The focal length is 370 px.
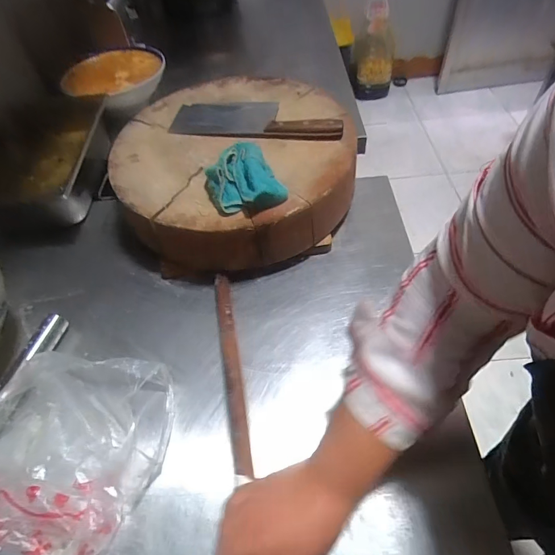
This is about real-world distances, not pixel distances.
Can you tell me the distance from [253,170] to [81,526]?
0.47m

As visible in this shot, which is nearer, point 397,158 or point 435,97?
point 397,158

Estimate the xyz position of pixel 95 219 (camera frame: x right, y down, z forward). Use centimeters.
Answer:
(-40.3, -12.9, 82.7)

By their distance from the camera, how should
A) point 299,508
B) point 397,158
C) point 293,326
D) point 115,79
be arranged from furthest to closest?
1. point 397,158
2. point 115,79
3. point 293,326
4. point 299,508

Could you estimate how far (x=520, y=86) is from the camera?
81.37 inches

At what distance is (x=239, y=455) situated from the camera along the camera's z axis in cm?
41.0

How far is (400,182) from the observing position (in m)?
1.85

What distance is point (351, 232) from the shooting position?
63.7 centimetres

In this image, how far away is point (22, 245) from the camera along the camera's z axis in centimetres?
64.4

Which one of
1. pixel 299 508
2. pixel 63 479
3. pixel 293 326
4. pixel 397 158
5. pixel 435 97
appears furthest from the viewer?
pixel 435 97

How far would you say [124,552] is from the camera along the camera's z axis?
391mm

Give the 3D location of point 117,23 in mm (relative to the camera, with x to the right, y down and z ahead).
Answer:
(-390, -619, 911)

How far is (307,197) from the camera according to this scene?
0.54 meters

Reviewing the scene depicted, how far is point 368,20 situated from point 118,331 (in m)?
2.25

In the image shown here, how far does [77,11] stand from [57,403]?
85.5 cm

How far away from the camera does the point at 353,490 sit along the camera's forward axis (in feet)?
1.05

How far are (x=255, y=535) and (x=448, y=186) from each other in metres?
2.00

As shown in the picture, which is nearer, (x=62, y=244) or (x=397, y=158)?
(x=62, y=244)

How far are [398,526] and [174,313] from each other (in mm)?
391

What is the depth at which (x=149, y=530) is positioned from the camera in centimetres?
40.1

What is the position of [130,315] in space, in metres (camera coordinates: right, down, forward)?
(-0.225, 0.059, 0.572)

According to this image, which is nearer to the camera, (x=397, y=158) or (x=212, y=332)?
(x=212, y=332)

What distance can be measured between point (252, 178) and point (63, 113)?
54.5 cm
